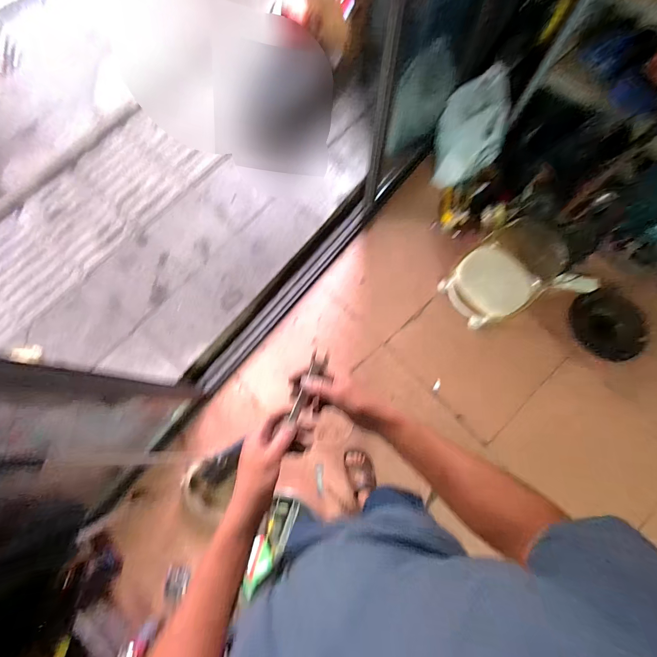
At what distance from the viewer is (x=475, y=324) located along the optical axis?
1.34 m

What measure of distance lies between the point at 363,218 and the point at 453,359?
2.522 feet

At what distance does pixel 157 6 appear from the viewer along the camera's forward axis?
43.04 inches

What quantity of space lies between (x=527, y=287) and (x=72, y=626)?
197.1 cm

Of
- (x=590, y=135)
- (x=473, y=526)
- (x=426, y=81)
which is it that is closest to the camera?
(x=473, y=526)

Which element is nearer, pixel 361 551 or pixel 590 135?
pixel 361 551

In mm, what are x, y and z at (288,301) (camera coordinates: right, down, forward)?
(-185, -125, 1446)

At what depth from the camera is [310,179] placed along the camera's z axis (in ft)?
4.95

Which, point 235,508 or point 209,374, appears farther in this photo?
point 209,374

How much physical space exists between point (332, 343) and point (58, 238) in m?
1.18

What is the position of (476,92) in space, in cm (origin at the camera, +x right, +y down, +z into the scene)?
(61.8, -98.9, 132.7)

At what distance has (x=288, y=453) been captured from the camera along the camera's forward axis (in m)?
0.49

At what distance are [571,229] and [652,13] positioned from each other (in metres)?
0.72

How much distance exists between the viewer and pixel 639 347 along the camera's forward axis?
4.388 feet

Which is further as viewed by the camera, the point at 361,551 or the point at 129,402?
the point at 129,402

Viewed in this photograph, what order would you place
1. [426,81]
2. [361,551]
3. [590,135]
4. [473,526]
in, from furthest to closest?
[426,81] > [590,135] > [473,526] > [361,551]

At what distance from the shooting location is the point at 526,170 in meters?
1.39

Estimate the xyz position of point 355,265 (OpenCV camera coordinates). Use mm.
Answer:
(129, -299, 1497)

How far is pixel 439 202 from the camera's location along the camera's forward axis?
4.955 feet

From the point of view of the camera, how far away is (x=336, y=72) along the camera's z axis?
1.50m

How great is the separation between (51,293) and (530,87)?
6.890 feet

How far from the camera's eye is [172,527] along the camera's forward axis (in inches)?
48.93

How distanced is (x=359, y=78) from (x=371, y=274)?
3.194ft
